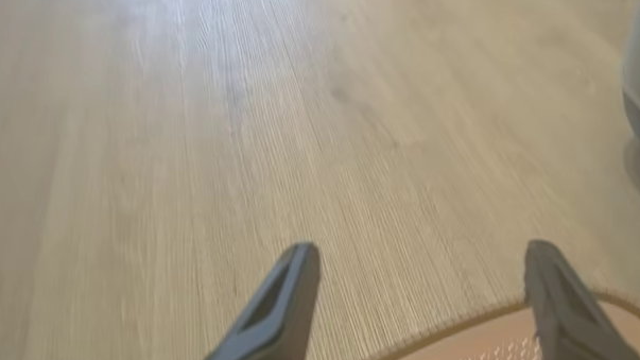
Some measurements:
- Now find how far the surface at (313, 17) is from the surface at (41, 249). Answer in m.
- 0.62m
- Need depth of the surface at (478, 100) from the camera. Answer in m.
- 0.79m
- The surface at (410, 345) — depth? Answer in m.
- 0.36m
